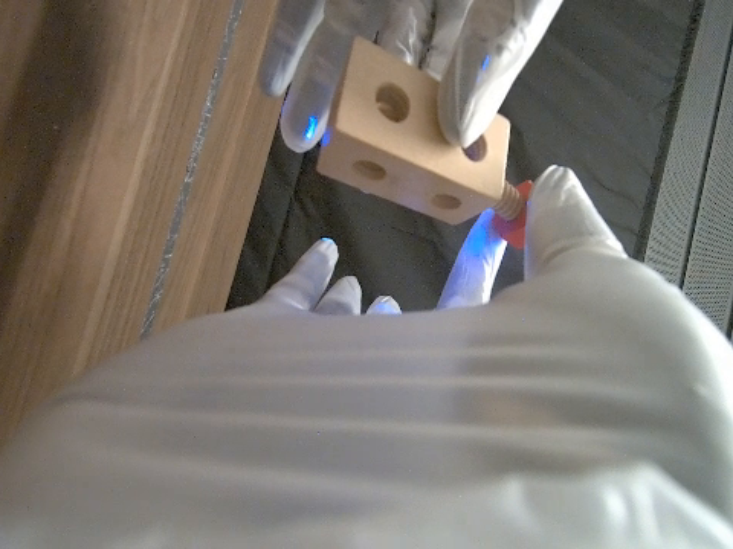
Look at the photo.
(1) am i right that point (716,171) is further from camera than point (335,157)
(yes/no)
Solution: yes
(2) Which is nearest the camera out of the block near (414,136) and point (519,104)?
Solution: the block near (414,136)
(3) Quick one: point (243,163) or point (190,80), which is farther out from the camera?
Solution: point (243,163)
(4) In terms of distance from the camera, does point (263,261) exceed point (628,35)? (yes/no)
Solution: no
